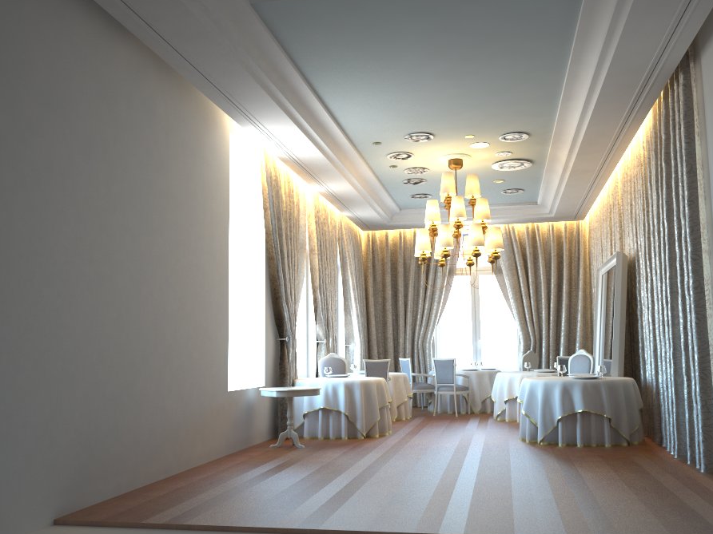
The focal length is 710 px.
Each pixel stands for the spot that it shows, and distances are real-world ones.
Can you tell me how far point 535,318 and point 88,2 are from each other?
11.8 m

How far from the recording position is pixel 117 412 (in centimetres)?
622

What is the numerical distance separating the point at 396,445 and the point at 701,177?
193 inches

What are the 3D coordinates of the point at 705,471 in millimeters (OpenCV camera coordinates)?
(3420, 2006, 6922)

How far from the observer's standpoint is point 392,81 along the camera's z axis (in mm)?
8167

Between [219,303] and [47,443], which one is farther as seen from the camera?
[219,303]

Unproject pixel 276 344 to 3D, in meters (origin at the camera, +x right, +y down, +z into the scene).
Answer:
(-1.20, 1.17, 10.66)

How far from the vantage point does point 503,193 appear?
13.9 metres

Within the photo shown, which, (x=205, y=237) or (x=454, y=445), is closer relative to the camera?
(x=205, y=237)

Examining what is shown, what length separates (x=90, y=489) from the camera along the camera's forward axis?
576 centimetres

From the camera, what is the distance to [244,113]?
8462 mm

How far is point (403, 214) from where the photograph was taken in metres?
15.6

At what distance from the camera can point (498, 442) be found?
9.43 m

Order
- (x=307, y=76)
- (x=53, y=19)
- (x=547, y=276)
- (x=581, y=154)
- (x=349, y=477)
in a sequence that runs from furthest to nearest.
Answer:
(x=547, y=276)
(x=581, y=154)
(x=307, y=76)
(x=349, y=477)
(x=53, y=19)

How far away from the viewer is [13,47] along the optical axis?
507 centimetres

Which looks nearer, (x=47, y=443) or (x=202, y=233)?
(x=47, y=443)

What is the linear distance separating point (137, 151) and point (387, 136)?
437 cm

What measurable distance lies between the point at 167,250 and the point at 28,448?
2706 millimetres

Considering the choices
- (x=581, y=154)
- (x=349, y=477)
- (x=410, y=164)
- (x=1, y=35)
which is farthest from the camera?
(x=410, y=164)

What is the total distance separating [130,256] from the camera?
21.5 ft

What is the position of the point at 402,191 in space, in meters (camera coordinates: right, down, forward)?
(0.89, -1.46, 13.76)

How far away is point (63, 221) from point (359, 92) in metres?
4.15

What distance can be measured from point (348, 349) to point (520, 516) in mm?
10194
